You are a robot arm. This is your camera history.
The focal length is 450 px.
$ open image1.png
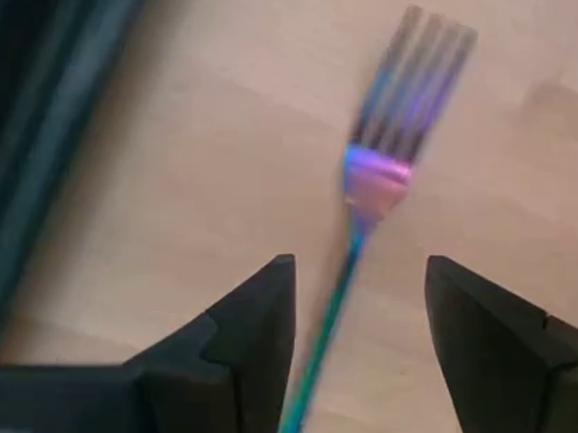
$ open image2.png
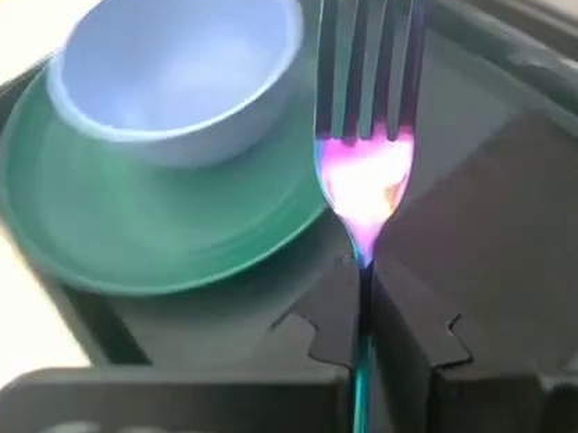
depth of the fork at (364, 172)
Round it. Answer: Maybe 11 cm.
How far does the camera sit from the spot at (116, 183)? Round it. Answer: Somewhere near 33 cm.
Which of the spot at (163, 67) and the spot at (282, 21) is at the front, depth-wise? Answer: The spot at (282, 21), it seems.
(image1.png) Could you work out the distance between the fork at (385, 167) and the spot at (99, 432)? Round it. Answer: Straight line: 13 cm.
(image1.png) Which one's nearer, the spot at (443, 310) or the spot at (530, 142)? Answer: That's the spot at (443, 310).
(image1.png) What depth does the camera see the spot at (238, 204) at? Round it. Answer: 15 cm from the camera.
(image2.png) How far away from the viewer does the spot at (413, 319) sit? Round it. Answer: Approximately 7 cm.
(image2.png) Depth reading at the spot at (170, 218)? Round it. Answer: I'd say 31 cm.
